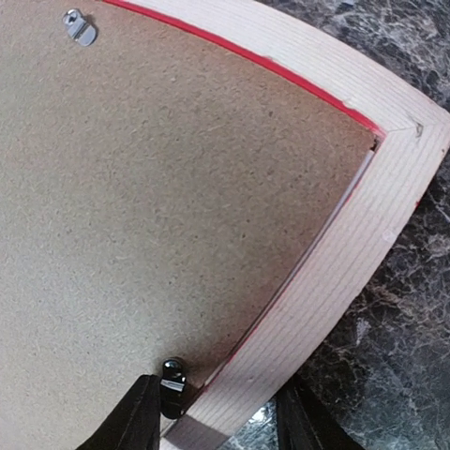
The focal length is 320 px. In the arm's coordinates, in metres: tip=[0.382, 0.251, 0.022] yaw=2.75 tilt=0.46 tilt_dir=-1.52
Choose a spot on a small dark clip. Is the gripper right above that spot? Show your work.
Small dark clip: at (172, 374)
Spot straight below the gripper: (219, 388)
Error right in the picture ~ -0.015 m
Error up in the picture ~ 0.003 m
Picture right, in the arm's axes = (cos(yaw), sin(yaw)) = (cos(2.75), sin(2.75)) = (-0.924, 0.382)
Picture up, in the arm's axes = (-sin(yaw), cos(yaw)) = (-0.382, -0.924)
Move = error right * picture right + error up * picture up = -0.015 * (-0.924, 0.382) + 0.003 * (-0.382, -0.924) = (0.013, -0.009) m
New position = tip + move = (0.382, 0.251) + (0.013, -0.009) = (0.395, 0.242) m
Length of the move = sqrt(0.013**2 + (-0.009)**2) = 0.016 m
Lined up (within 0.02 m)? 0.016 < 0.02, so yes
